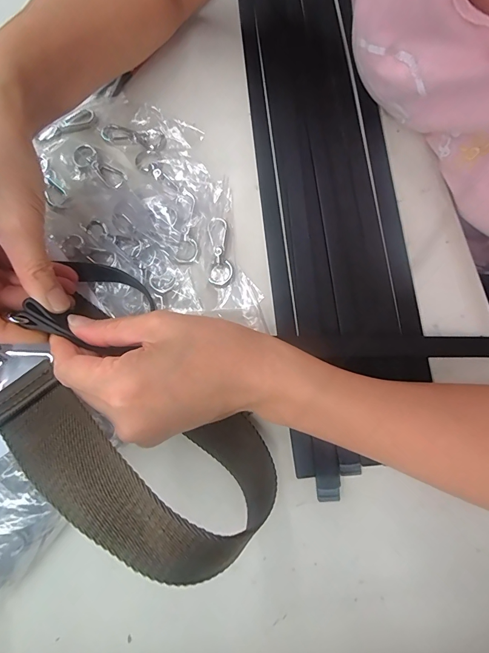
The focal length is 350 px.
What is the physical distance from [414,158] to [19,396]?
13.75 inches

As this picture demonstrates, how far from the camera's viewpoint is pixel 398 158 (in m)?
0.296

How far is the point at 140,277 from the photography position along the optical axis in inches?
10.57

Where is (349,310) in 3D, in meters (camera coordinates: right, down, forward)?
(0.081, -0.013, 0.270)

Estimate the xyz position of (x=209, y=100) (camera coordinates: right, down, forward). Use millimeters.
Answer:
(-32, -211, 307)

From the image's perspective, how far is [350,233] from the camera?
283 millimetres

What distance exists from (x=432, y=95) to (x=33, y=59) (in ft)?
0.846

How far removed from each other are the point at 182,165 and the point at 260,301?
14.0cm

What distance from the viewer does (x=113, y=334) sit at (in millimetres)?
214

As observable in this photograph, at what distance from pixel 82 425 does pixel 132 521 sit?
2.12 inches

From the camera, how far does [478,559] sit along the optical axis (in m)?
0.249

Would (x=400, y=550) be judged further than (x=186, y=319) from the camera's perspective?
Yes

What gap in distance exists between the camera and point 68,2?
22.1cm

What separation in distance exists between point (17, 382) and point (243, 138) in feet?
0.854

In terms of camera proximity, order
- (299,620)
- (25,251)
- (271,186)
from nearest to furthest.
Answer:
(25,251) < (299,620) < (271,186)

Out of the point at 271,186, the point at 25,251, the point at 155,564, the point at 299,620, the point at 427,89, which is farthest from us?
the point at 271,186

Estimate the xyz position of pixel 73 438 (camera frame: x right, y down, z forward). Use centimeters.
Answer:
(-8.9, 5.7, 18.7)

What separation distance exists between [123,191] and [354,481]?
287 mm

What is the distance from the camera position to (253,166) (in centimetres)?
29.7

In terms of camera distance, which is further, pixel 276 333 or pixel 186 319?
pixel 276 333

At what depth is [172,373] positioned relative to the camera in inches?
7.24

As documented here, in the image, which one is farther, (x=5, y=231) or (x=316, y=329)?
(x=316, y=329)

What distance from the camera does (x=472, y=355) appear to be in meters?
0.265
